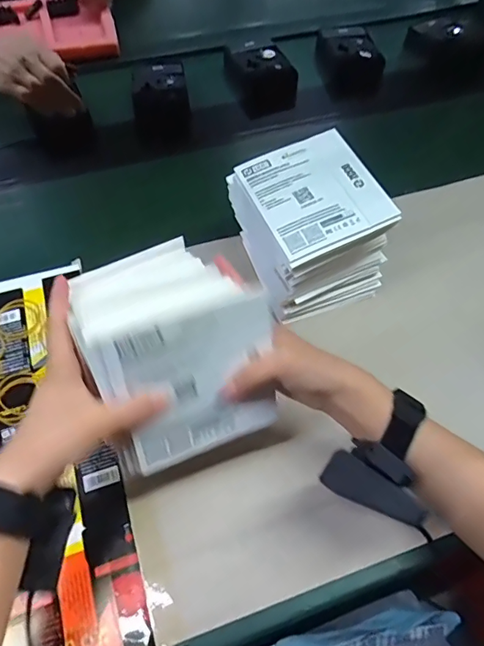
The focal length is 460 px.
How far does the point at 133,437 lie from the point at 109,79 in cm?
61.2

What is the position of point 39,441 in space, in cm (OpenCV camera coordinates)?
(-12.4, 7.3, 28.3)

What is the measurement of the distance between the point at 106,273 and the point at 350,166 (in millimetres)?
249

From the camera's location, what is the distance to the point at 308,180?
43.8cm

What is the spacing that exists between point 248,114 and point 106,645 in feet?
2.370

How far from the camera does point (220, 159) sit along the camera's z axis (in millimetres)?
626

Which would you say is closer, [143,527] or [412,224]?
[143,527]

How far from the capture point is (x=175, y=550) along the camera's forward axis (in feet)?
1.261

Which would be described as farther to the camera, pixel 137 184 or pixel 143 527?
pixel 137 184

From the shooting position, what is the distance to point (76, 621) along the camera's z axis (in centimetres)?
34.9

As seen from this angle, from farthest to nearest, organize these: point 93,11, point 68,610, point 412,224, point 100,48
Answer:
point 93,11
point 100,48
point 412,224
point 68,610

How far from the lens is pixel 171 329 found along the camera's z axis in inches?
11.62

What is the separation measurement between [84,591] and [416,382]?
19.84 inches

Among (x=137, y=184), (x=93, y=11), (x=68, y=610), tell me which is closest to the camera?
(x=68, y=610)

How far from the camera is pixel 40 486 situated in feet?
0.925

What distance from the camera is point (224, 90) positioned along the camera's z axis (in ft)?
2.523

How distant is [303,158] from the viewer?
451mm

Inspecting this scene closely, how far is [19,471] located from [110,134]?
538 millimetres

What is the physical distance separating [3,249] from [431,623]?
67.9 centimetres

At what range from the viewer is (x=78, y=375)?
311mm

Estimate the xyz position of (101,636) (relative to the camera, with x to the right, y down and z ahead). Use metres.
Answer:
(-0.104, 0.232, 0.343)

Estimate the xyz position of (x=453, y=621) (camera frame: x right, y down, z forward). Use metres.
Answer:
(0.194, 0.274, 0.425)

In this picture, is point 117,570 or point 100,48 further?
point 100,48
